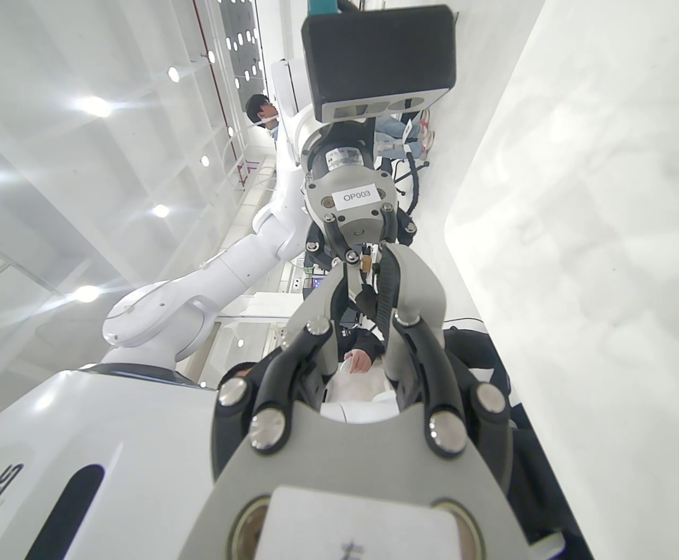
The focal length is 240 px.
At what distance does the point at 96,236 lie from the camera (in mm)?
3547

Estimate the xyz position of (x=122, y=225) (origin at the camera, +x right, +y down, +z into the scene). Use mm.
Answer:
(-3884, -595, 3860)

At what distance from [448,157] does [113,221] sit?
497.9cm

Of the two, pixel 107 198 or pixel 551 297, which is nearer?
pixel 551 297

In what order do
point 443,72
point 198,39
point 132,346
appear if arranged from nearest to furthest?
point 443,72 < point 132,346 < point 198,39

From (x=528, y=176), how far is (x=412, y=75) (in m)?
0.284

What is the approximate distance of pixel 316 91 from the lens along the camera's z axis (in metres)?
0.102

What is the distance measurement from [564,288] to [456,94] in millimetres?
2216

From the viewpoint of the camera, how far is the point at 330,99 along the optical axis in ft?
0.339

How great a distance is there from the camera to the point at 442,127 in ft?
6.999

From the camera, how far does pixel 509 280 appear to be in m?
0.328

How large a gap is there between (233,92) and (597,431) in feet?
24.809

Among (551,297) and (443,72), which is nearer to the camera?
(443,72)

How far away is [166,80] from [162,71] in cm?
13.3

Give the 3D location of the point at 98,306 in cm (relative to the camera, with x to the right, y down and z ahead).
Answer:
(-408.8, 69.9, 368.9)

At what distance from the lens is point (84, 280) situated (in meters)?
3.502

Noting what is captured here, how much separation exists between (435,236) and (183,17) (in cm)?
652.6

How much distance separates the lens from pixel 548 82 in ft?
0.942

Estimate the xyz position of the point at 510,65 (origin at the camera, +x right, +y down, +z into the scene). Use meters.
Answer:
(0.837, -1.097, 1.318)

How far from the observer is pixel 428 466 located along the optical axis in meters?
0.054

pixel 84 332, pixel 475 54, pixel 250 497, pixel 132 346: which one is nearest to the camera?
pixel 250 497

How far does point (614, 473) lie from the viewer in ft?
0.657

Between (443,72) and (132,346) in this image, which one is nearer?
(443,72)
